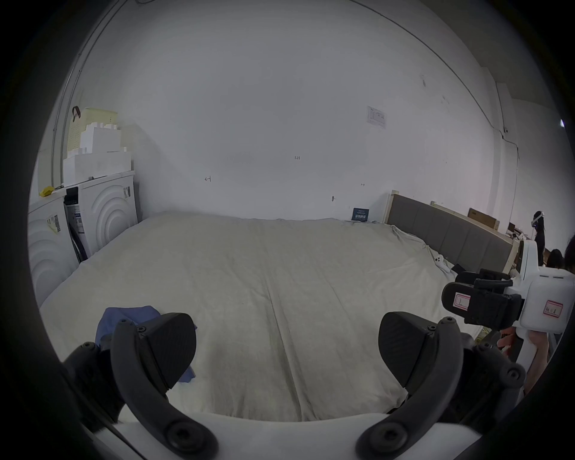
**Question:** How long would a straight line from the surface at <384, 237> to the surface at <250, 237> be?
(A) 2.793 m (B) 1.291 m (C) 0.878 m (D) 1.899 m
**Answer:** (C) 0.878 m

**Question:** what is distance between the surface at <251, 187> and the surface at <286, 179>
(A) 0.547 m (B) 0.265 m
**Answer:** (B) 0.265 m

**Question:** Give the depth of the surface at <410, 117> relative to the camera.
(A) 1.187 m (B) 1.879 m
**Answer:** (A) 1.187 m

**Question:** How far is the surface at <356, 96> to the surface at <410, 117>?
(A) 1.519 m (B) 0.704 m
**Answer:** (B) 0.704 m

